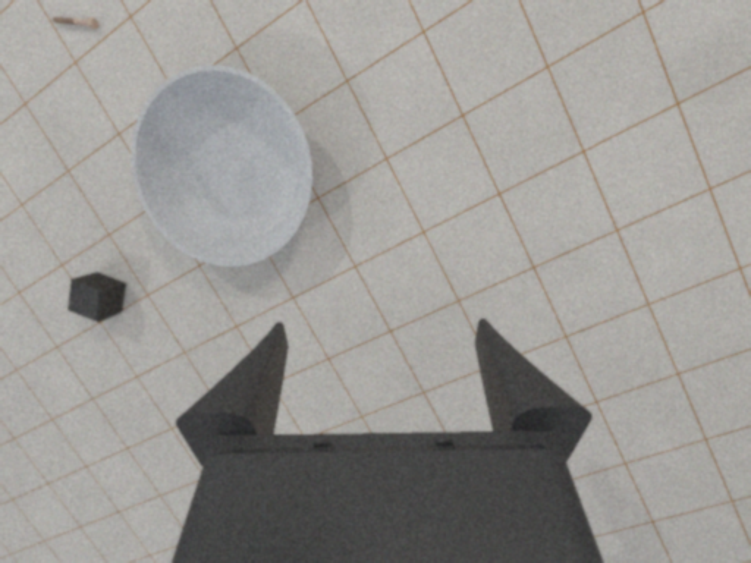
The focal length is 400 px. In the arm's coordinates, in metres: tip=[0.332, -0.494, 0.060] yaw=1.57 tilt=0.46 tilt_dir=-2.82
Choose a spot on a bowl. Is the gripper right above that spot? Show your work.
Bowl: at (222, 164)
Spot straight below the gripper: (408, 262)
Gap right in the picture ≈ -0.131 m
Gap up in the picture ≈ 0.069 m
Picture right, in the arm's axes = (cos(yaw), sin(yaw)) = (cos(1.57), sin(1.57)) = (0.001, 1.000)
Picture up, in the arm's axes = (-sin(yaw), cos(yaw)) = (-1.000, 0.001)
Move = gap right · picture right + gap up · picture up = -0.131 · (0.001, 1.000) + 0.069 · (-1.000, 0.001) = (-0.069, -0.131) m
Target = tip + move = (0.332, -0.494) + (-0.069, -0.131) = (0.263, -0.625) m
Distance to move = √((-0.069)² + (-0.131)²) = 0.148 m
Lined up (within 0.02 m)? 0.148 ≥ 0.02, so no
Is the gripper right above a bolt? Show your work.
Bolt: at (74, 21)
Spot straight below the gripper: (408, 262)
Gap right in the picture ≈ -0.228 m
Gap up in the picture ≈ 0.165 m
Picture right, in the arm's axes = (cos(yaw), sin(yaw)) = (cos(1.57), sin(1.57)) = (0.001, 1.000)
Picture up, in the arm's axes = (-sin(yaw), cos(yaw)) = (-1.000, 0.001)
Move = gap right · picture right + gap up · picture up = -0.228 · (0.001, 1.000) + 0.165 · (-1.000, 0.001) = (-0.165, -0.228) m
Target = tip + move = (0.332, -0.494) + (-0.165, -0.228) = (0.167, -0.722) m
Distance to move = √((-0.165)² + (-0.228)²) = 0.281 m
Lined up (within 0.02 m)? 0.281 ≥ 0.02, so no
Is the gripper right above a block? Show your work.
Block: at (96, 296)
Spot straight below the gripper: (408, 262)
Gap right in the picture ≈ -0.232 m
Gap up in the picture ≈ -0.024 m
Picture right, in the arm's axes = (cos(yaw), sin(yaw)) = (cos(1.57), sin(1.57)) = (0.001, 1.000)
Picture up, in the arm's axes = (-sin(yaw), cos(yaw)) = (-1.000, 0.001)
Move = gap right · picture right + gap up · picture up = -0.232 · (0.001, 1.000) + (-0.024) · (-1.000, 0.001) = (0.024, -0.232) m
Target = tip + move = (0.332, -0.494) + (0.024, -0.232) = (0.356, -0.726) m
Distance to move = √(0.024² + (-0.232)²) = 0.233 m
Lined up (within 0.02 m)? 0.233 ≥ 0.02, so no
